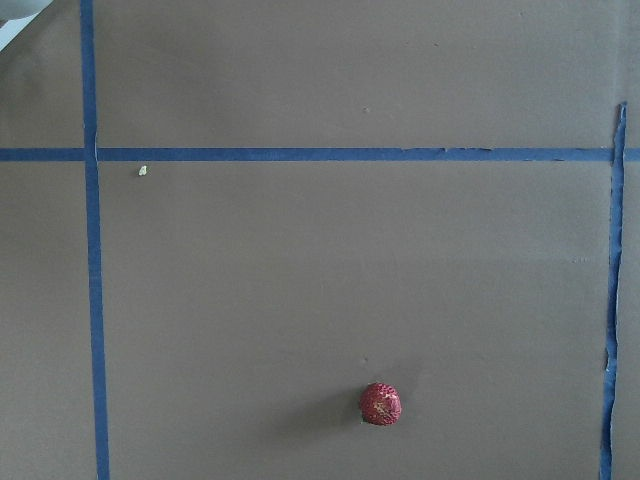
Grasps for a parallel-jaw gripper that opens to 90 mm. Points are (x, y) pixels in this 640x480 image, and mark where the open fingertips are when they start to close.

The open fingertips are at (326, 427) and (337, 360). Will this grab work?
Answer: No

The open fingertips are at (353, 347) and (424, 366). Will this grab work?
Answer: No

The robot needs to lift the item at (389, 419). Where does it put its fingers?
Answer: [[345, 409], [408, 386]]

